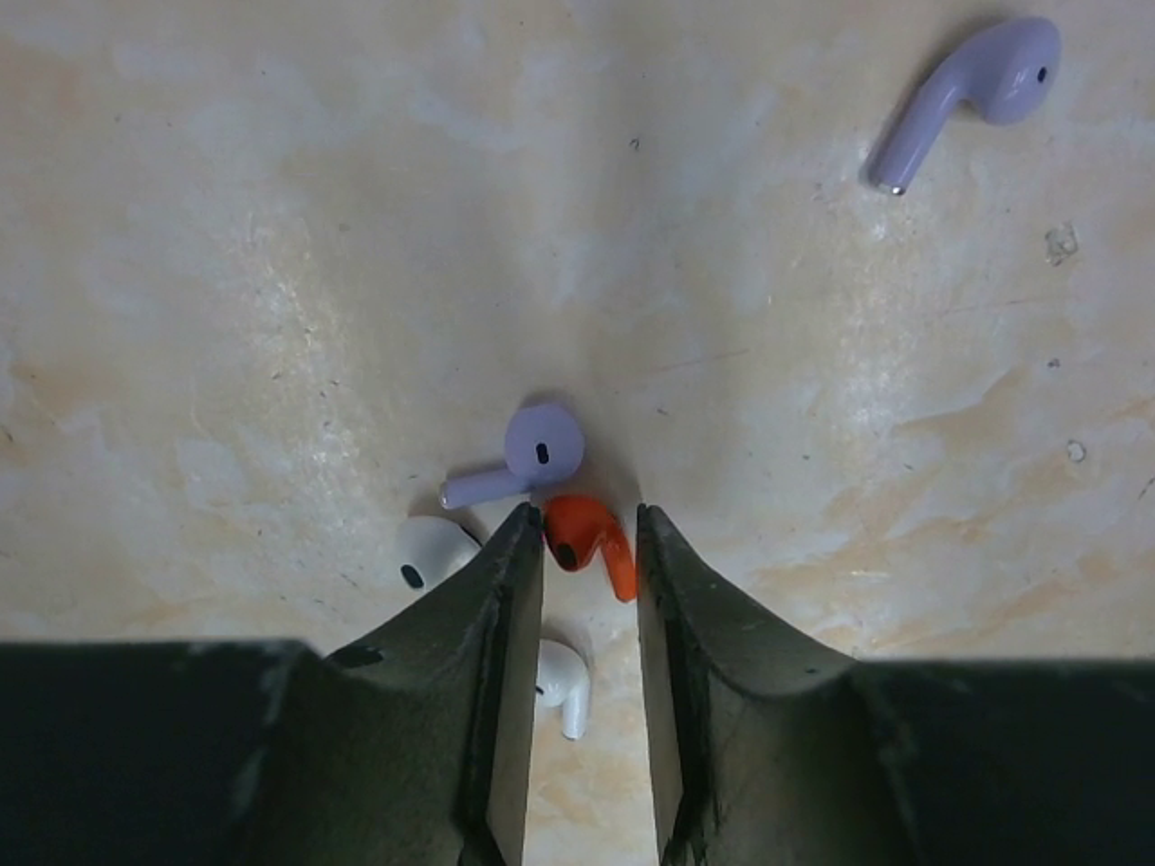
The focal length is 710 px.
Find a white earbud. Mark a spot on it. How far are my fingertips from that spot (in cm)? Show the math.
Where the fingertips would meet: at (591, 524), depth ≈ 14.9 cm
White earbud: at (435, 549), depth ≈ 14.6 cm
Forward = object depth - fingertip depth = 14.6 - 14.9 = -0.3 cm
Right of the fingertips ≈ -3.2 cm
Down from the fingertips ≈ 0.5 cm
Straight-line distance = √(forward² + right² + down²) = √((-0.3)² + (-3.2)² + 0.5²) = 3.3 cm
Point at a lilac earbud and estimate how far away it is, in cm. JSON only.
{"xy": [1004, 67], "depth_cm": 10.9}
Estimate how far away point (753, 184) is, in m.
0.126
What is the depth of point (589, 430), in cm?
14.6
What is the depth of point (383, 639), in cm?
8.1
